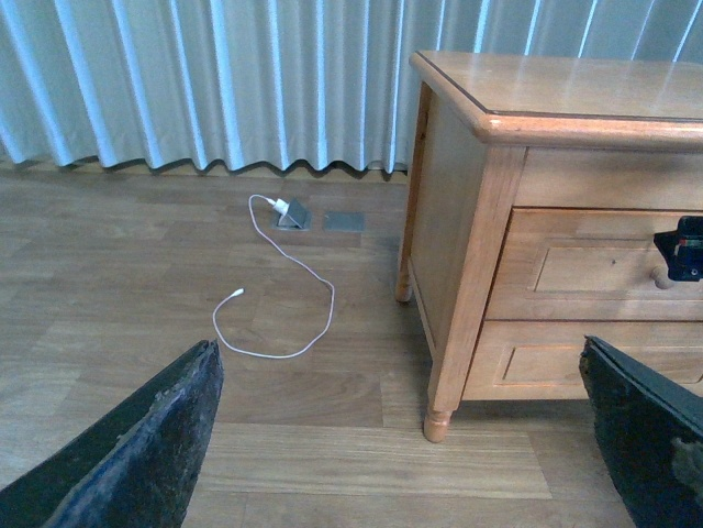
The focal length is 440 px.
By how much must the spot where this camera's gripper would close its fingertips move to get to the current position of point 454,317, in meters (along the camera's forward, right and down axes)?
(0.429, 0.116, 0.035)

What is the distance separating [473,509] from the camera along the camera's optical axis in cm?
60.7

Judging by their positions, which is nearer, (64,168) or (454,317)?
(454,317)

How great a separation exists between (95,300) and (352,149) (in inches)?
38.15

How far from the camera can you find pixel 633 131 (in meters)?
0.395

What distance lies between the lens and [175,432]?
8.1 cm

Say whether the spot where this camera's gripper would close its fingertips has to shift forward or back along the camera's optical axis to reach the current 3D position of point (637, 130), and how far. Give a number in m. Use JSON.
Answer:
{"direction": "forward", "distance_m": 0.293}

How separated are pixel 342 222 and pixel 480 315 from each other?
0.839m

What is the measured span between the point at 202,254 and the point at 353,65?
76.7cm

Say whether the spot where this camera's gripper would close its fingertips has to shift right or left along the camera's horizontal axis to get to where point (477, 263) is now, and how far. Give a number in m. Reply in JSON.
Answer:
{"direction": "right", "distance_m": 0.131}

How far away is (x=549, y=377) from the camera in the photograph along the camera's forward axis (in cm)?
60.1

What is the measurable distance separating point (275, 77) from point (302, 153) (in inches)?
10.94

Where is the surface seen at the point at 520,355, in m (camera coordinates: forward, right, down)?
(0.573, 0.222, 0.112)

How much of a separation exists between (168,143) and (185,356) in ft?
5.389

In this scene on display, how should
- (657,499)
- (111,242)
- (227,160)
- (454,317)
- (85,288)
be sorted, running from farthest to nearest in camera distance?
(227,160) → (111,242) → (85,288) → (454,317) → (657,499)

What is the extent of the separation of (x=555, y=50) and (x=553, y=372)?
1.174 m

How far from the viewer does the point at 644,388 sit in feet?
0.267

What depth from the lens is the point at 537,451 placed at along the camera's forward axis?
68.5 centimetres

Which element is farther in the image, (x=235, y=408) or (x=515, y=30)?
(x=515, y=30)

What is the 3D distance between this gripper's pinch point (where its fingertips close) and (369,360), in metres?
0.766

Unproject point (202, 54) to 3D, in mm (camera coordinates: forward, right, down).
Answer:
(1364, -465, -676)

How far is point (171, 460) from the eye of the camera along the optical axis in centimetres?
8.1

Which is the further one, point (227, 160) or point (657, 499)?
point (227, 160)

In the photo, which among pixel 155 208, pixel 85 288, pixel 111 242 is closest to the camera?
pixel 85 288

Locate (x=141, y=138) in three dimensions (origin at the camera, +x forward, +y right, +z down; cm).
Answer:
(150.3, -72.5, -45.6)

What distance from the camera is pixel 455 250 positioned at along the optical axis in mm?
517

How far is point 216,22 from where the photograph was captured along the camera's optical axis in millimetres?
1297
